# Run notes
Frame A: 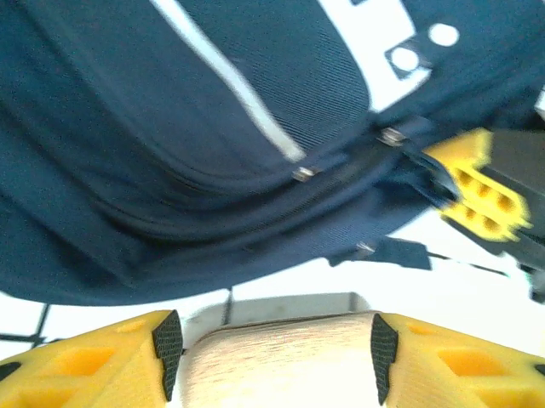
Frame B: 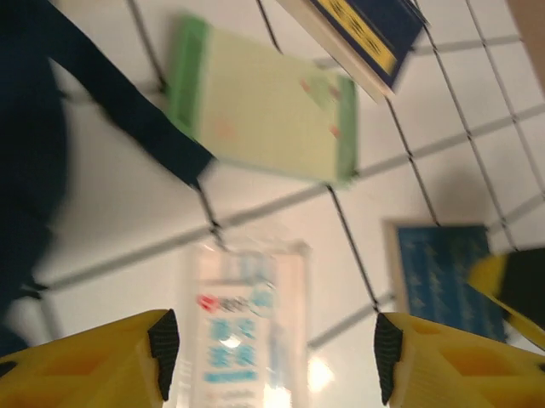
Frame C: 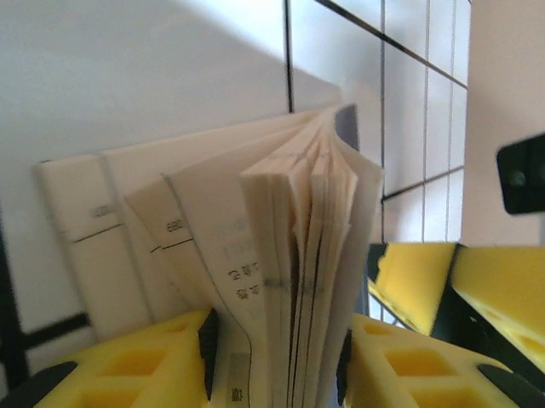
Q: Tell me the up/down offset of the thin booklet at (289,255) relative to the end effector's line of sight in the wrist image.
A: Seen from the wrist camera, the thin booklet at (289,255) sits off the gripper axis vertically, at 0.030m up.
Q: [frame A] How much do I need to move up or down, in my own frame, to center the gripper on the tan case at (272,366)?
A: In the end effector frame, the vertical misalignment between the approach axis and the tan case at (272,366) is 0.092m down.
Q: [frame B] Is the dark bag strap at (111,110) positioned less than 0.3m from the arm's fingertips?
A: Yes.
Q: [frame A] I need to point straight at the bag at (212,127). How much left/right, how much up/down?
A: Pointing the fingers straight at the bag at (212,127) calls for a shift of 0.033m to the left and 0.031m up.
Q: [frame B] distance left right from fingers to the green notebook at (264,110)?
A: For the fingers to line up with the green notebook at (264,110), the hand should shift 0.007m to the left.
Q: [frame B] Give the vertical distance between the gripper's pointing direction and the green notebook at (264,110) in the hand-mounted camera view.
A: To line the gripper up with the green notebook at (264,110) in its own frame, it must move 0.028m up.
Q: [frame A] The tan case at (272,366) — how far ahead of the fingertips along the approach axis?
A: The axial distance from the jaws to the tan case at (272,366) is 0.059m.
